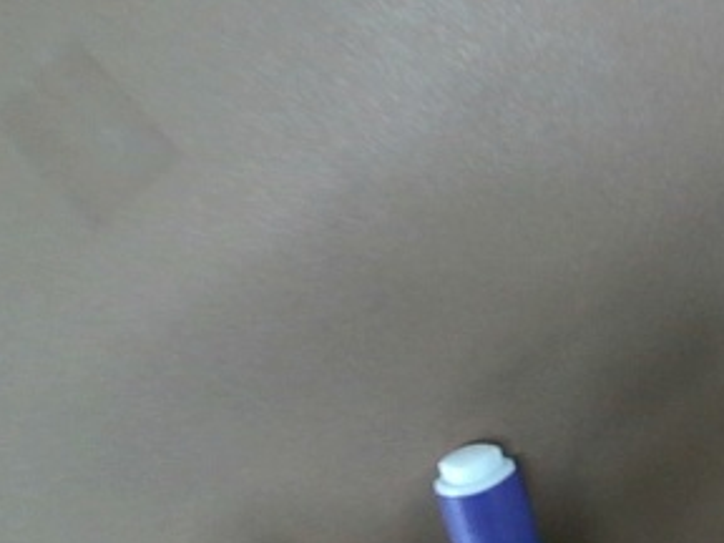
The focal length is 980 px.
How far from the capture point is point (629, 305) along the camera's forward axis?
17.7cm

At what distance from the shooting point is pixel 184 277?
7.50 inches

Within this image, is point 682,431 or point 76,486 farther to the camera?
point 76,486

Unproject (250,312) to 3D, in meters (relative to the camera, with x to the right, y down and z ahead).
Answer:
(-0.020, 0.008, 0.189)

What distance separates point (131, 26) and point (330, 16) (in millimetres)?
37

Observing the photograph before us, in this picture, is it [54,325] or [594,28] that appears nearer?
[594,28]

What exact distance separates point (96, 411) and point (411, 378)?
0.061 m

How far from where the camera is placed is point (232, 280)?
0.189m

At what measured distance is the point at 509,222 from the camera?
17.9 cm

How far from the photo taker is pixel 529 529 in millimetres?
179

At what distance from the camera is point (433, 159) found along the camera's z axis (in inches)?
7.11

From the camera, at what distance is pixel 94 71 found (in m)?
0.190

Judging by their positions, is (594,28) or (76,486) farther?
(76,486)

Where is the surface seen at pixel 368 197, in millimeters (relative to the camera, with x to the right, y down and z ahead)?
(2, -14, 183)

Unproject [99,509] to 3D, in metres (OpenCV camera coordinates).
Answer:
(-0.050, 0.046, 0.198)

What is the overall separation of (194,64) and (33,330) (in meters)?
0.059

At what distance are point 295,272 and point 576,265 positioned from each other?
53mm

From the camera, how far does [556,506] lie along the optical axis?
0.183 metres

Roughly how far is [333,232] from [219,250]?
22 mm

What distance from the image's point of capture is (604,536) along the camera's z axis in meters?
0.182

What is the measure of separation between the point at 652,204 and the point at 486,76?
0.126ft
